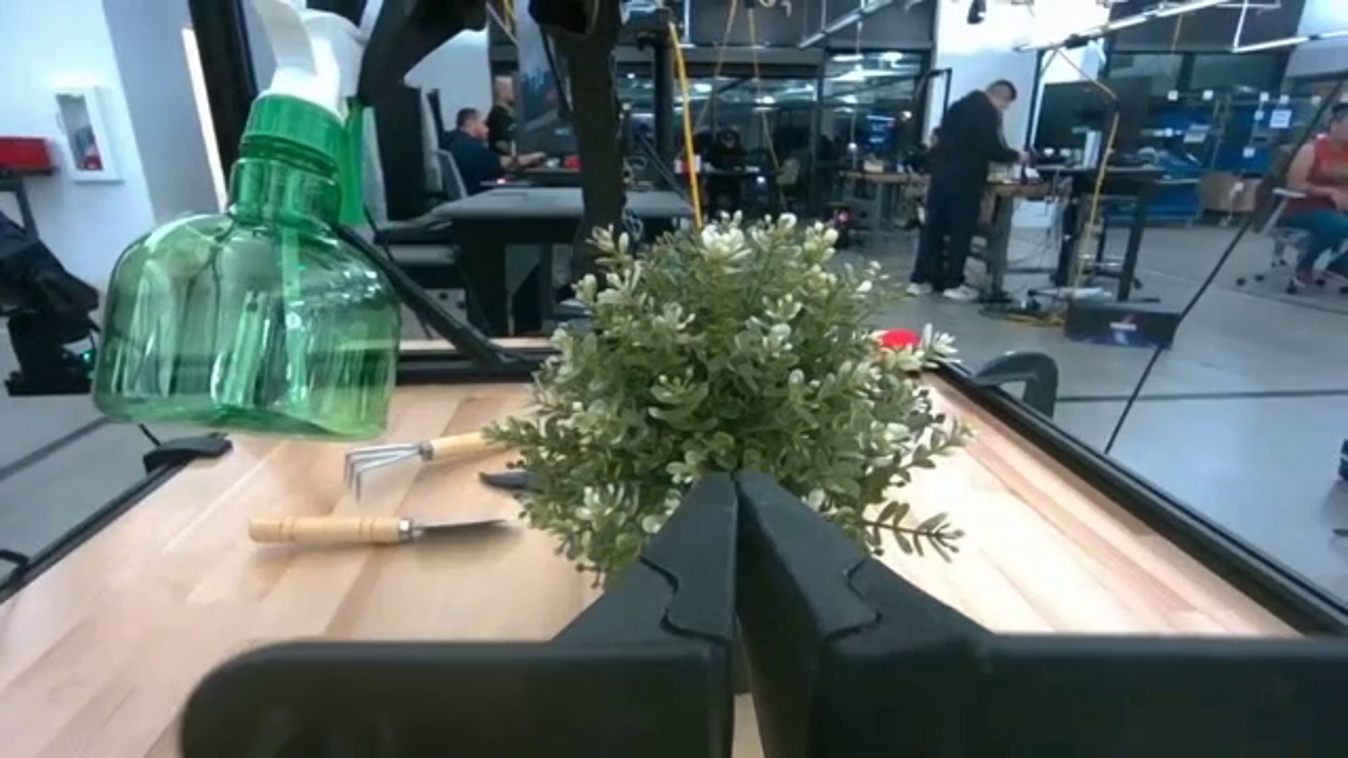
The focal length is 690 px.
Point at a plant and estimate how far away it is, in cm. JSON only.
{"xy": [731, 375], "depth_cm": 24.6}
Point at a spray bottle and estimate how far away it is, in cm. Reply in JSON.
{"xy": [249, 325], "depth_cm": 20.8}
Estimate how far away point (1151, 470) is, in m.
2.431
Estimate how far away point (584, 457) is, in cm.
26.0
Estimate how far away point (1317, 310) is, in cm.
459.5
